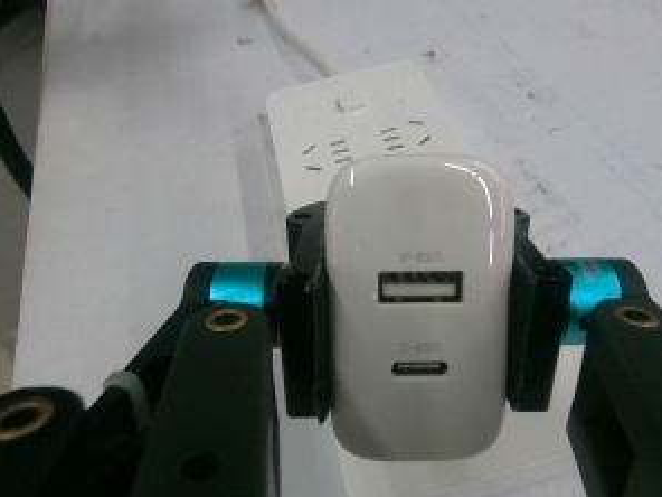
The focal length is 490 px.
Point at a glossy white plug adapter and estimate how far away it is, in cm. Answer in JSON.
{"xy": [419, 207], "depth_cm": 8.9}
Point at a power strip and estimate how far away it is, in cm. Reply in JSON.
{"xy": [365, 113], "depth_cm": 24.7}
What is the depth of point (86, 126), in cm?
31.9
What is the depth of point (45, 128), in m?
0.324
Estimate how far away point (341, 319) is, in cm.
9.3
